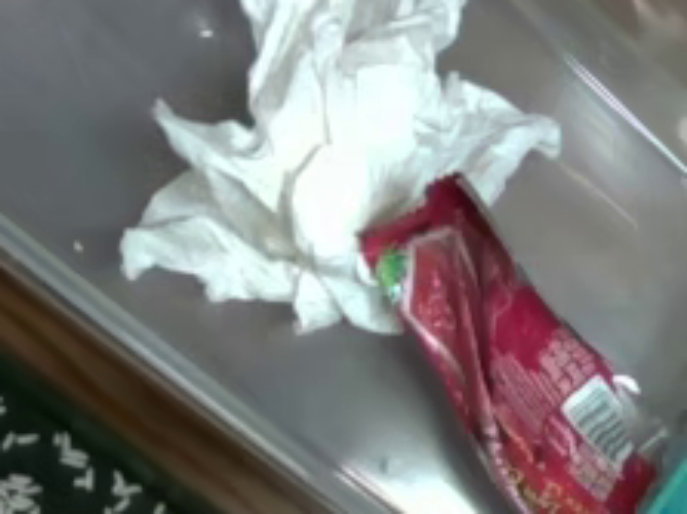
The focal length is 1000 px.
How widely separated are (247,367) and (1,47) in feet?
0.384

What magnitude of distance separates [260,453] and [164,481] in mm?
29

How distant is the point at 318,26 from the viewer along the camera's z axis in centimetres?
29.4

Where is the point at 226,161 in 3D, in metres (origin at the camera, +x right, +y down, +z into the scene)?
(-0.029, -0.025, 0.282)

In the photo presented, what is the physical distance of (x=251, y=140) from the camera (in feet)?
0.939

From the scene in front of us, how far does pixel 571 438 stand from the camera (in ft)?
1.029

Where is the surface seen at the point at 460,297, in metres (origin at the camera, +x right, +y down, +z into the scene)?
(0.034, 0.011, 0.284)

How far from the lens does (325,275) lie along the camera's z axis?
0.292 m

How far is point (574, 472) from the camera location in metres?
0.312

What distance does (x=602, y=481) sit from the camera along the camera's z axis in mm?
315

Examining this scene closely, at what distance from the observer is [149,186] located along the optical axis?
1.061 ft

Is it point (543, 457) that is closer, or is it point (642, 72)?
point (543, 457)

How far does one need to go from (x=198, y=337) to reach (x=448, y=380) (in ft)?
0.259

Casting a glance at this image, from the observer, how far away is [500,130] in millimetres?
314

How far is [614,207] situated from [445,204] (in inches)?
4.11

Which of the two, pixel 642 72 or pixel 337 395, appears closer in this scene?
pixel 337 395

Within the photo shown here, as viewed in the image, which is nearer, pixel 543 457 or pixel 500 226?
pixel 543 457

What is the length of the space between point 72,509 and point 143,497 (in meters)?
0.020

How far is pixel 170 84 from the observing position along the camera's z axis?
330mm

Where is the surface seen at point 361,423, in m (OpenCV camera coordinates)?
(0.007, 0.053, 0.323)

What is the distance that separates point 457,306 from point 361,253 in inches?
1.20
